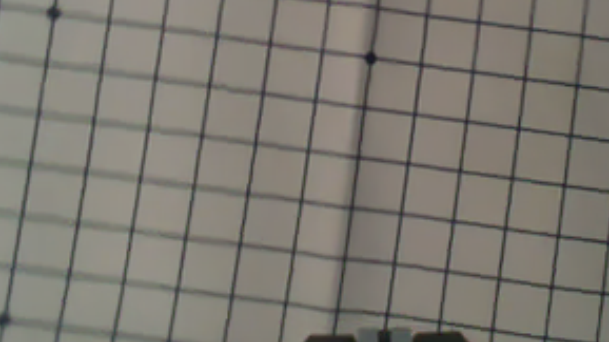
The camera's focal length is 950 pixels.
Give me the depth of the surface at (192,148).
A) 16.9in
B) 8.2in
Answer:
A) 16.9in
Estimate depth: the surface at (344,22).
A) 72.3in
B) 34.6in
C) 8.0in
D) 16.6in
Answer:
D) 16.6in
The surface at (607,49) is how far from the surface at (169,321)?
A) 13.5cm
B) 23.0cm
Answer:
B) 23.0cm
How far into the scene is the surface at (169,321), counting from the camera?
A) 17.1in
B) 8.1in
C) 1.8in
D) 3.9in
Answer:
A) 17.1in
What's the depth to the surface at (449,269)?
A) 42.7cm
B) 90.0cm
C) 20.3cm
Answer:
A) 42.7cm
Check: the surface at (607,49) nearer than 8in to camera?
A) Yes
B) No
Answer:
B) No
